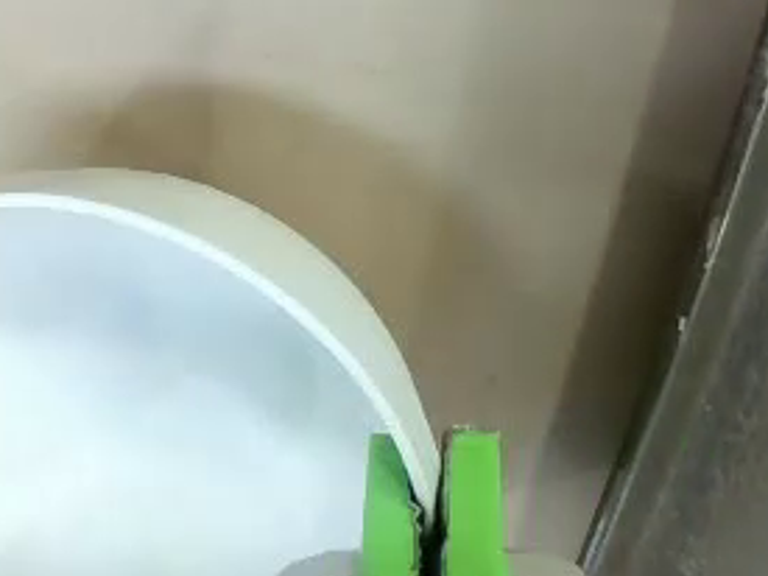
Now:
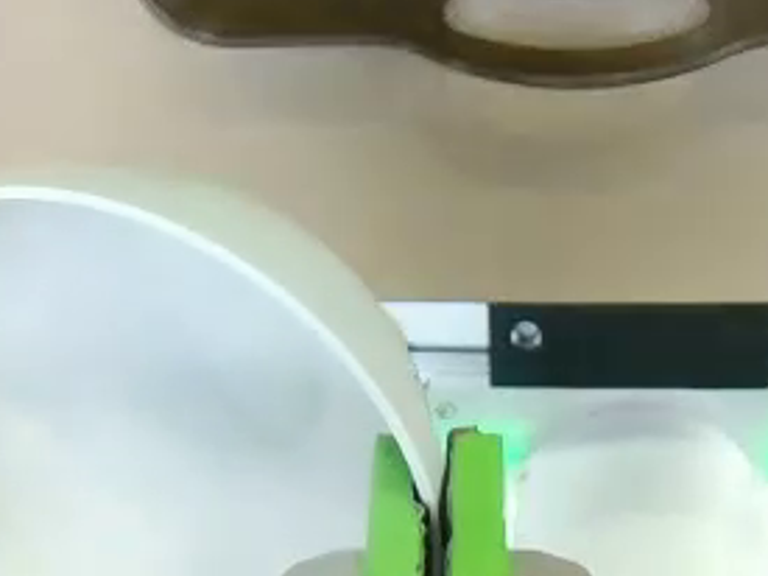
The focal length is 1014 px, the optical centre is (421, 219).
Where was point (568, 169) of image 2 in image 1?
out of view
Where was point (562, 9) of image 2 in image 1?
out of view
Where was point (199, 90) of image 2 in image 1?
out of view
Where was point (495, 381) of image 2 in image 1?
out of view
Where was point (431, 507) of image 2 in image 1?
on the gripper
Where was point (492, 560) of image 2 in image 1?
on the gripper
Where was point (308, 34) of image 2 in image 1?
out of view
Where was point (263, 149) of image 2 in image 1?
out of view
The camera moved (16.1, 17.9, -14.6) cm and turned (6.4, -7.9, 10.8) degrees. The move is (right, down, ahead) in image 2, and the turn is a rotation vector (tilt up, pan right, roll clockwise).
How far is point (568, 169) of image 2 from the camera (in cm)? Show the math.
Same point in image 1: out of view, so can't triangulate
Depth by eye ≈ 34.9 cm
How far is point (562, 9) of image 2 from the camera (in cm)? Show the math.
Same point in image 1: out of view, so can't triangulate
Depth by eye ≈ 32.5 cm
